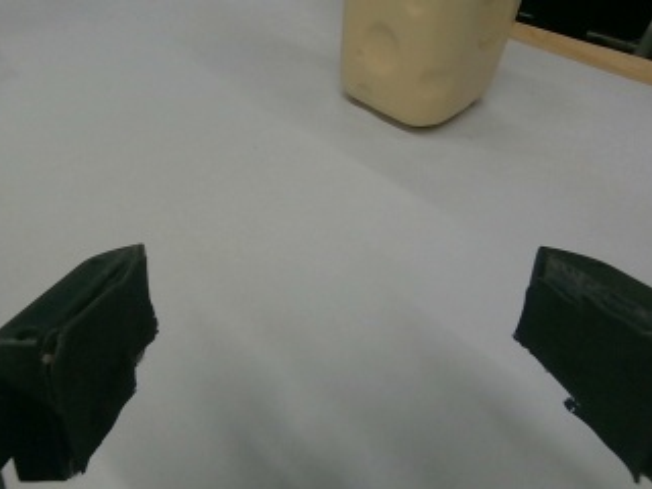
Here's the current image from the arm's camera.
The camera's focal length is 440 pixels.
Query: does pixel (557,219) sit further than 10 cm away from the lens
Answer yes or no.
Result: Yes.
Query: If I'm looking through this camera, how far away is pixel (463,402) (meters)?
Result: Estimated at 0.169 m.
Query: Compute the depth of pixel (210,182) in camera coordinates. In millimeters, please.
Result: The depth is 245 mm.
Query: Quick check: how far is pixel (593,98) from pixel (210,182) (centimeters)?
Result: Looks like 27.5 cm.
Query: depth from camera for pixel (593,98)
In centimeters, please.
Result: Around 32.7 cm.
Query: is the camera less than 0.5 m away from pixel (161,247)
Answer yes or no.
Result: Yes.
